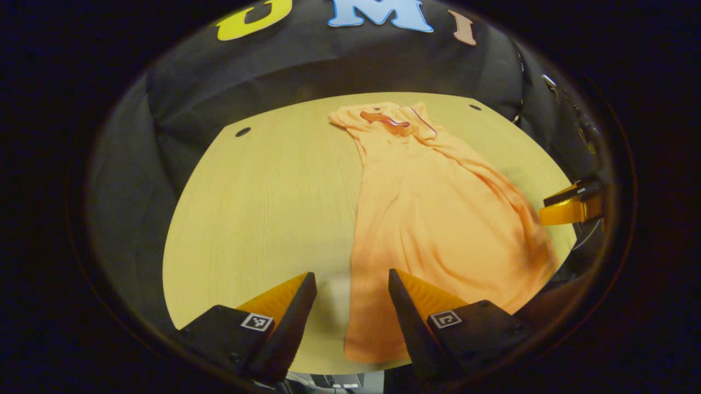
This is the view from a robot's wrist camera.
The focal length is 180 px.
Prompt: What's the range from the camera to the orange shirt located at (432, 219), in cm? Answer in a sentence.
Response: The orange shirt located at (432, 219) is at a depth of 20.9 cm.

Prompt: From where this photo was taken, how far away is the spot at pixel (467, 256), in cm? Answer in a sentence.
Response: In camera coordinates, the spot at pixel (467, 256) has a depth of 17.0 cm.

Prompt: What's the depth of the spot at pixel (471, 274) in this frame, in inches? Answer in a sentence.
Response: From the lens, the spot at pixel (471, 274) is about 6.0 in away.

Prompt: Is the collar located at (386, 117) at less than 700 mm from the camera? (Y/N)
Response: Y.

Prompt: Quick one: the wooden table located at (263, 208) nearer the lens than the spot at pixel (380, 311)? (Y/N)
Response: N.

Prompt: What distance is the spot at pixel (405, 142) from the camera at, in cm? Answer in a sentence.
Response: The depth of the spot at pixel (405, 142) is 30.9 cm.

